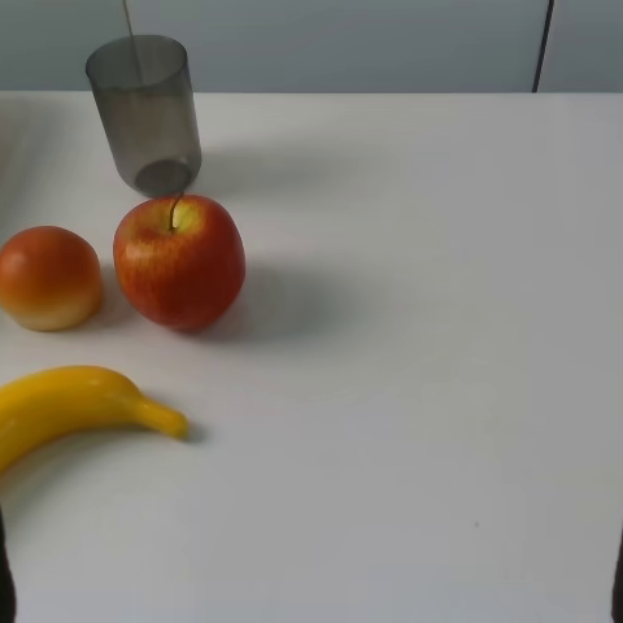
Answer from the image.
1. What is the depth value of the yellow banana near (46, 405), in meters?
0.427 m
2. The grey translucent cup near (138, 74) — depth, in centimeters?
56.5 cm
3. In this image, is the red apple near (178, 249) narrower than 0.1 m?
yes
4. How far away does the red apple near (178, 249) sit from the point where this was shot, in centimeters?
44.6 cm
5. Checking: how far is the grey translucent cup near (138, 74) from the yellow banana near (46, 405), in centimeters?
26.2 cm
